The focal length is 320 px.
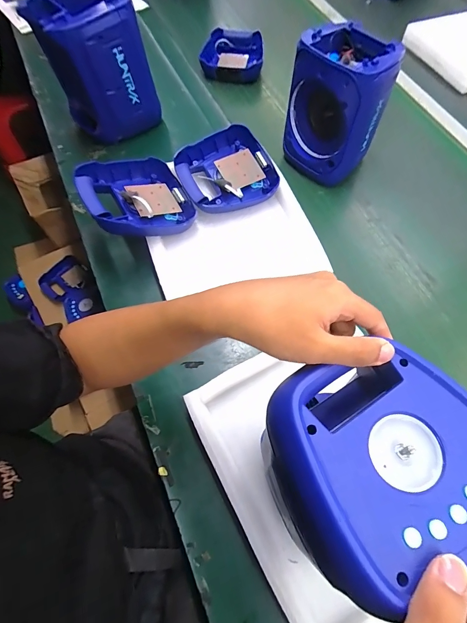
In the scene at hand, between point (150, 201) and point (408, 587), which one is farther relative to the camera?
point (150, 201)

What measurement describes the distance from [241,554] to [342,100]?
2.445 ft

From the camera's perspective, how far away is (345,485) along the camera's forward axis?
0.670ft

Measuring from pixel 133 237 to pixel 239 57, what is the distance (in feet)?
2.071

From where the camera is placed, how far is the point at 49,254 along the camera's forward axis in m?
1.411

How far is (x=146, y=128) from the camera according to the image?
806 millimetres

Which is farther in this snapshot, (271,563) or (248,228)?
(248,228)

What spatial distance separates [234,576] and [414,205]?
0.869 metres

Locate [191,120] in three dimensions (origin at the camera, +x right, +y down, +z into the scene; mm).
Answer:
(-105, -512, 915)

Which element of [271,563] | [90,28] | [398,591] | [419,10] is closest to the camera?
[398,591]

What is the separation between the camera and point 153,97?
735mm

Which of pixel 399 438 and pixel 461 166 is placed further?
pixel 461 166

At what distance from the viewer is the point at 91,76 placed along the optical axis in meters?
0.663

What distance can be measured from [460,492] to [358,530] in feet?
0.249

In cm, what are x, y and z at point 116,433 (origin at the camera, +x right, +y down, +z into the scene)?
(-20.7, 22.5, 58.5)

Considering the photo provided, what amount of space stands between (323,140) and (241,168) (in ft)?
0.666

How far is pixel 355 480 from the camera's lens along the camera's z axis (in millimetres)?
205

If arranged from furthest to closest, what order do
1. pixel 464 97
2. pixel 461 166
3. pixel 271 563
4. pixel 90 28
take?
pixel 464 97 → pixel 461 166 → pixel 90 28 → pixel 271 563

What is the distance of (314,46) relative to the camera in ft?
1.916

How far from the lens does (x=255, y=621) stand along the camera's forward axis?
0.364m

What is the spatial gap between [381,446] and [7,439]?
0.328m

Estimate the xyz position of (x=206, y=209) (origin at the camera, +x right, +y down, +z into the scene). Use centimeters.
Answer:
(-4.5, -18.8, 61.9)

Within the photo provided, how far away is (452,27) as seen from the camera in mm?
979
